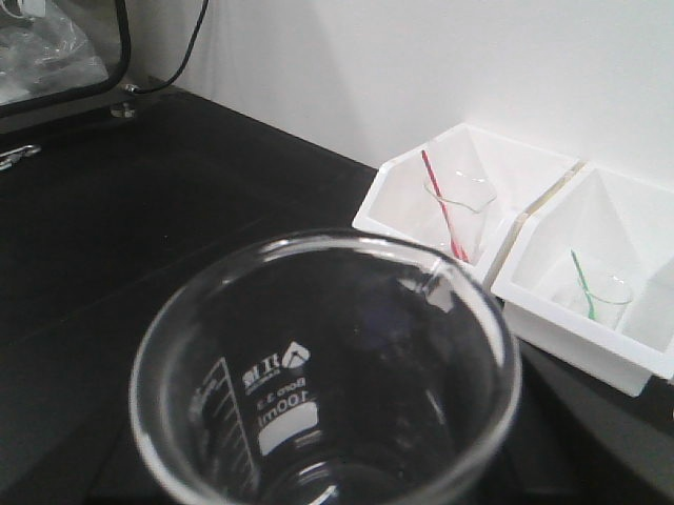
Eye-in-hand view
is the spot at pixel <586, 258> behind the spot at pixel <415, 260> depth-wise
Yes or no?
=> Yes
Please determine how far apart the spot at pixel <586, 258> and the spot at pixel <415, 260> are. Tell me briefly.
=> Straight line: 58.4 centimeters.
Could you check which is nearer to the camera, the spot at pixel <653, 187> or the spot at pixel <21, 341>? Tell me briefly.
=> Going with the spot at pixel <21, 341>.
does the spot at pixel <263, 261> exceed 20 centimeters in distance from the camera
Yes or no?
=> No
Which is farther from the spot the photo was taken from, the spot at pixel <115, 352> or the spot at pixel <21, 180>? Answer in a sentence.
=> The spot at pixel <21, 180> is more distant.
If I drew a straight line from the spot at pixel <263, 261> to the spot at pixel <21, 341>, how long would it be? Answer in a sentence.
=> They're about 46.3 centimeters apart.
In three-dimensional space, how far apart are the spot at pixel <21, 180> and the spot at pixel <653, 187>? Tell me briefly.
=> roughly 79.9 centimeters
